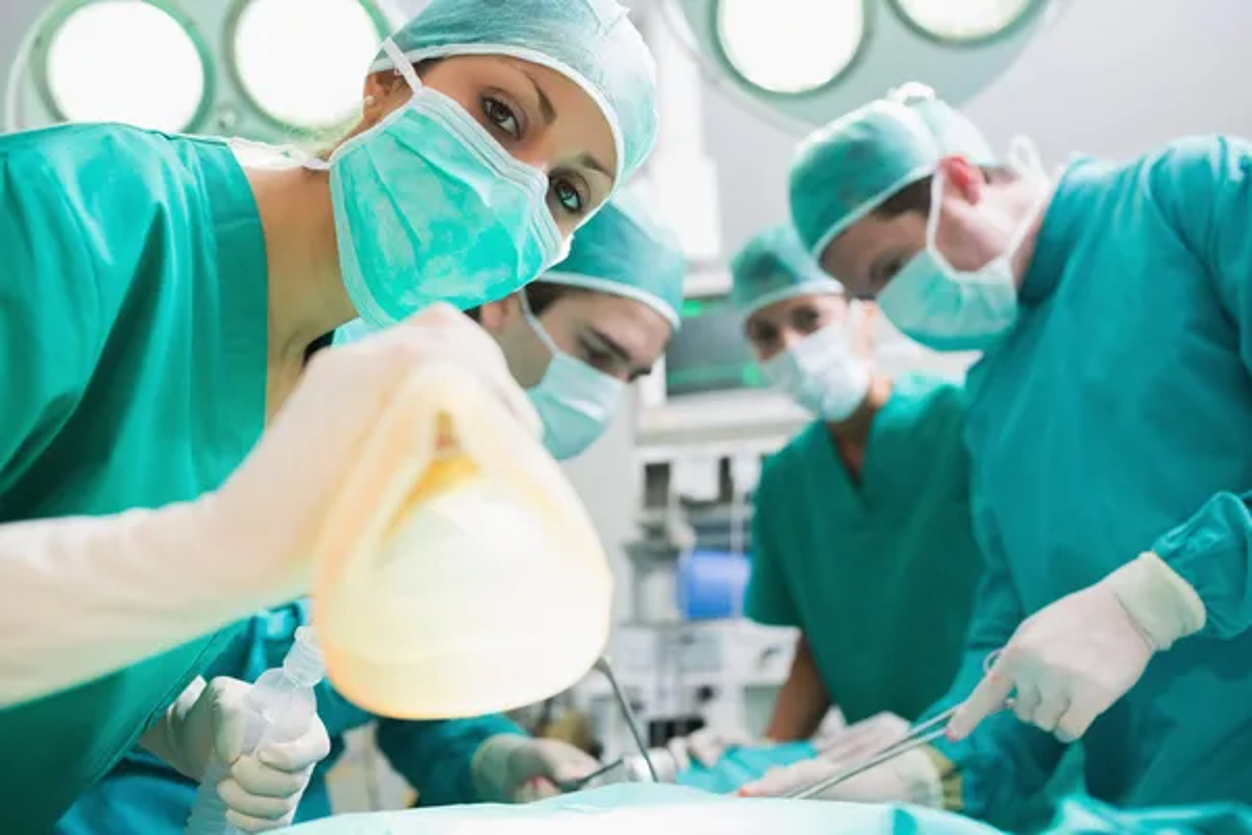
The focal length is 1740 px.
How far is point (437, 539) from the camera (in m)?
0.93
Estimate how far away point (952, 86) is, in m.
1.78
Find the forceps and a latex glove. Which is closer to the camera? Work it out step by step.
Forceps: at (894, 748), depth ≈ 136.9 cm
Latex glove: at (336, 435), depth ≈ 93.5 cm
Comparison: 93.5 < 136.9
Closer to the camera: latex glove
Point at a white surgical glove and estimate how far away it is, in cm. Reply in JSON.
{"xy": [1086, 650], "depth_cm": 137.4}
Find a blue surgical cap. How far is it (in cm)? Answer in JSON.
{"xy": [875, 159], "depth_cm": 167.5}
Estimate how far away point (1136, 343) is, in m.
1.51
